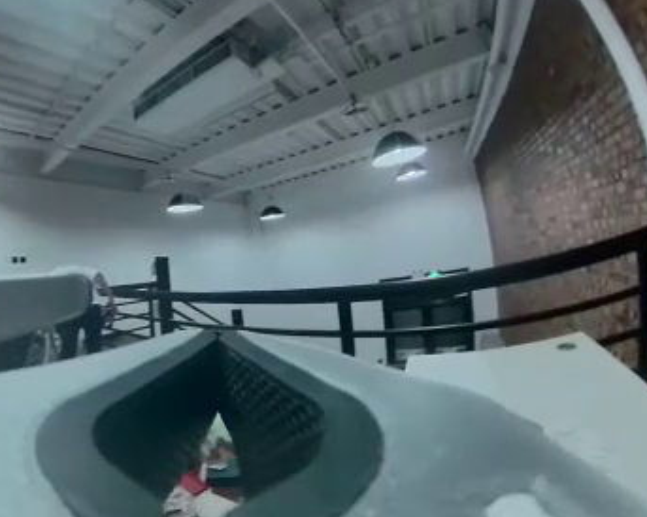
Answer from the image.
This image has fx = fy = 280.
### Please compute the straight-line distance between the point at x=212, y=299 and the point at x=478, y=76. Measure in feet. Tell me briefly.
Approximately 14.2 feet.

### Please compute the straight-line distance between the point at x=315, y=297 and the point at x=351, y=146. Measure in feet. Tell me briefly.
Approximately 13.1 feet.

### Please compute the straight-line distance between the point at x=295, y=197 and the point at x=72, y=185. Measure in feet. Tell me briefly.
Approximately 14.8 feet.

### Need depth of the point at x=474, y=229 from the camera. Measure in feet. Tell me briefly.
Roughly 18.8 feet from the viewpoint.

